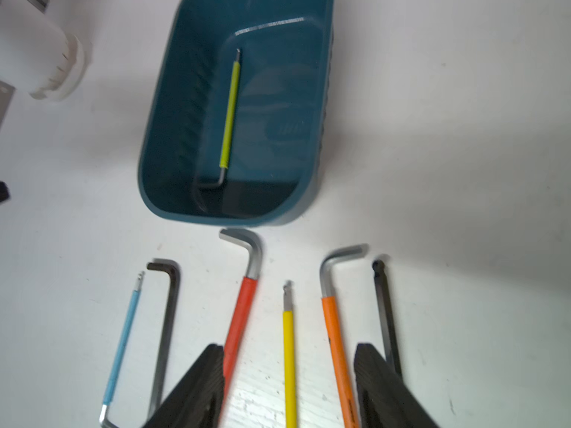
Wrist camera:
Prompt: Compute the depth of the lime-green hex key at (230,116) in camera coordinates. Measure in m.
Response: 0.278

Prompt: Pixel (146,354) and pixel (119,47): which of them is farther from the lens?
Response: pixel (119,47)

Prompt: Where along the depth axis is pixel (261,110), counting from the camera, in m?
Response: 0.275

